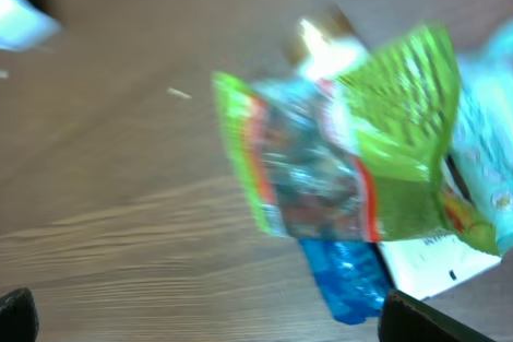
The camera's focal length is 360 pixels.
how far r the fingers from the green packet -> 0.158m.
